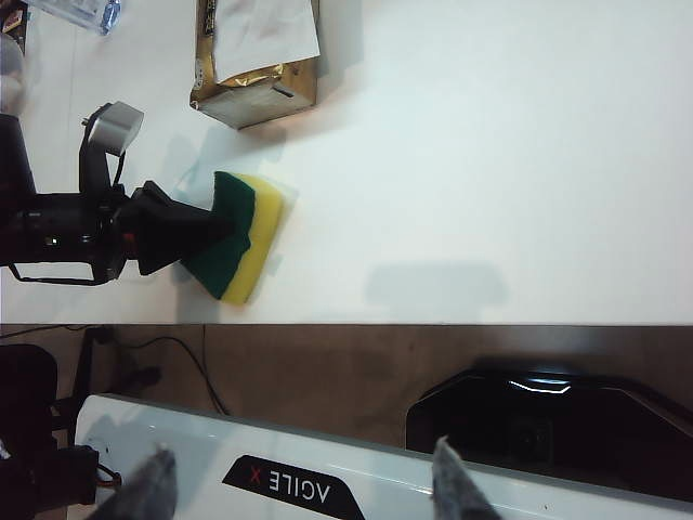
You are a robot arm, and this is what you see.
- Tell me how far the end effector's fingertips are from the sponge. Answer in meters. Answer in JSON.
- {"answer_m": 0.330}
